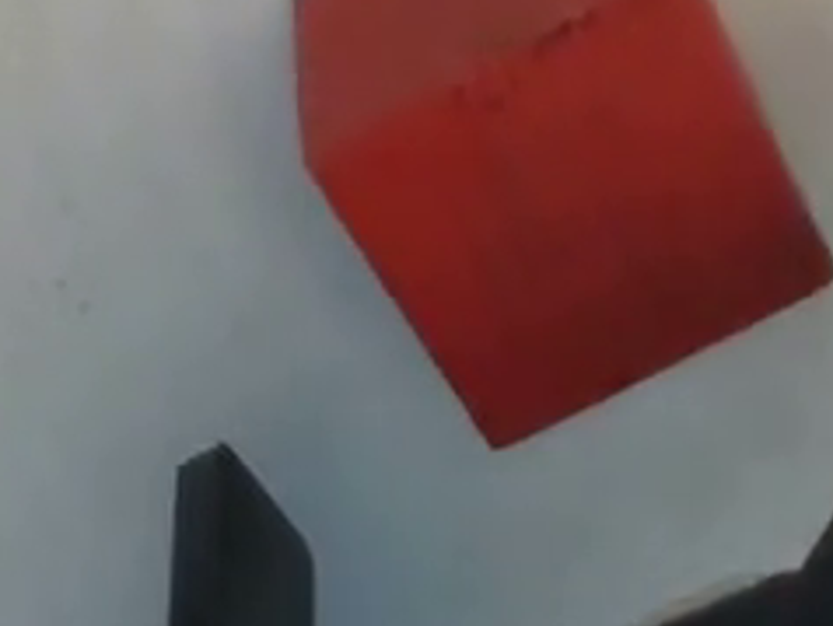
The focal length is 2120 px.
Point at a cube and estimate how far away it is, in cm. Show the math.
Position in the image: (554, 120)
Edge pixels: (349, 225), (728, 36)
Apparent size = sqrt((728 - 349)^2 + (225 - 36)^2) = 424 px
True size ≈ 4.7 cm
Depth = focal length * true size / apparent size = 2120 * 4.7 / 424 = 23.5 cm
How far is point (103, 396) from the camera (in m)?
0.324
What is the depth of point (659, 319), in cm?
26.0
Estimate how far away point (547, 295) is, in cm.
25.7
